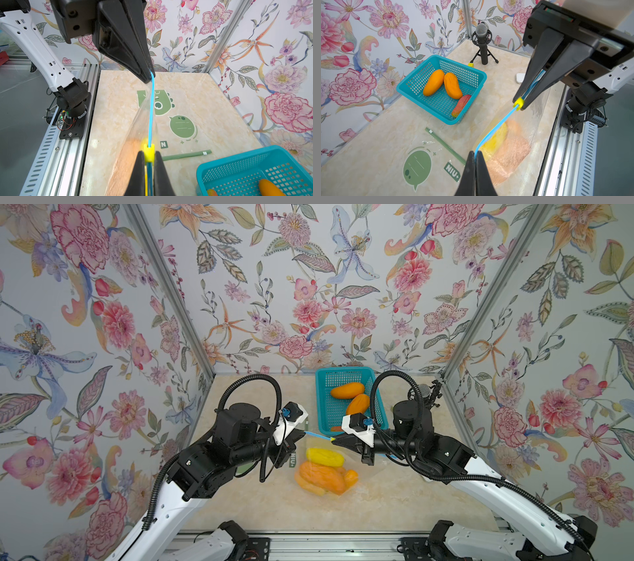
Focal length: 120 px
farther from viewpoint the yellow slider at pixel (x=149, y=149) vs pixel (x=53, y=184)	pixel (x=53, y=184)
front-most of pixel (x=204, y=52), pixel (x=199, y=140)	pixel (x=199, y=140)
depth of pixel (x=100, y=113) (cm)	49.0
